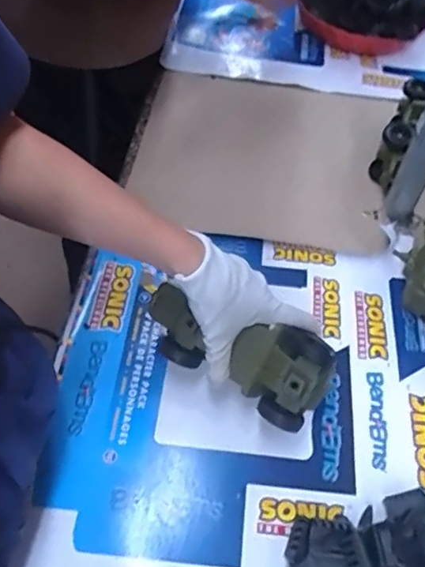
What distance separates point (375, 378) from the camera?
0.574 metres

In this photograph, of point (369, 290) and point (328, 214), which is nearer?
point (369, 290)

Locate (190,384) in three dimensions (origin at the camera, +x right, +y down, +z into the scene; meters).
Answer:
(-0.022, 0.103, 0.566)

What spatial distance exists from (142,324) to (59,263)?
591 millimetres

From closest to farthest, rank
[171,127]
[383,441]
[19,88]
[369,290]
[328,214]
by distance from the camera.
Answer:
[19,88], [383,441], [369,290], [328,214], [171,127]

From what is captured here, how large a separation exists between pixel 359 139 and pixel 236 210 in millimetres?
213

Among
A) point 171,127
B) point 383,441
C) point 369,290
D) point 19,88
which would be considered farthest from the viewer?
point 171,127

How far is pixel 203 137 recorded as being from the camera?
830 millimetres

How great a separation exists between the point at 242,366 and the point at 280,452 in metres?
0.093

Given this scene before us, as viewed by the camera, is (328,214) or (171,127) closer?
(328,214)

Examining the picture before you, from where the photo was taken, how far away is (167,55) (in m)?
0.847

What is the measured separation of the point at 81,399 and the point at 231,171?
0.414m

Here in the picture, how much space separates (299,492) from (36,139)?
0.385m

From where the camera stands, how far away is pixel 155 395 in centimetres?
55.7

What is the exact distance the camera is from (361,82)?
2.792 feet

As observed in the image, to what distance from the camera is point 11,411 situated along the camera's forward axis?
40.1 centimetres

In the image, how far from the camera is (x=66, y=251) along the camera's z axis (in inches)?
44.58

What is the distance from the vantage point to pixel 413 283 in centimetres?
58.4

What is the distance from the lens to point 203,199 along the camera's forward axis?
0.809m

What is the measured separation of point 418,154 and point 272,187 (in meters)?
0.216

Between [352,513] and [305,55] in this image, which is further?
[305,55]

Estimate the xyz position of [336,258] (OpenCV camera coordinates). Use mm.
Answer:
(151, -31, 649)

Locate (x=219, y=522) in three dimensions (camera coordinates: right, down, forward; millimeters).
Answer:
(7, 211, 497)
